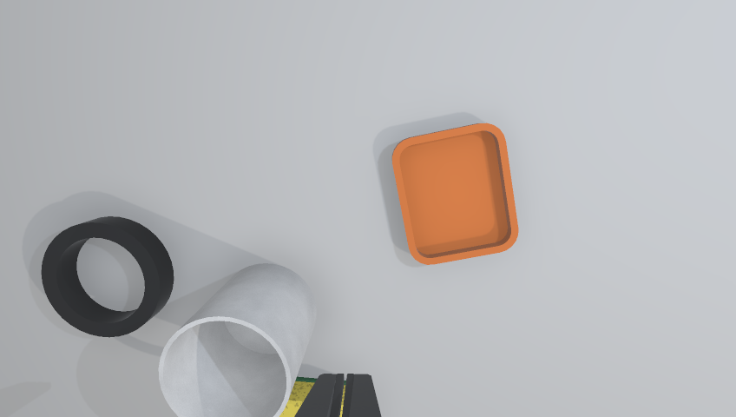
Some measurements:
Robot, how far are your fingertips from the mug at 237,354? approximately 0.26 metres
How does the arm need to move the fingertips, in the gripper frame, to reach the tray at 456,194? right by 0.08 metres, up by 0.03 metres and forward by 0.22 metres
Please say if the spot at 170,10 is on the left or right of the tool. left
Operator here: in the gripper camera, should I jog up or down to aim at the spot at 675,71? up
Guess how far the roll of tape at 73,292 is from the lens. approximately 0.37 metres
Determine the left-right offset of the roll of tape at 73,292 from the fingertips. left by 0.26 metres
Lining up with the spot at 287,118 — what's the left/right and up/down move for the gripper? left by 0.06 metres and up by 0.10 metres
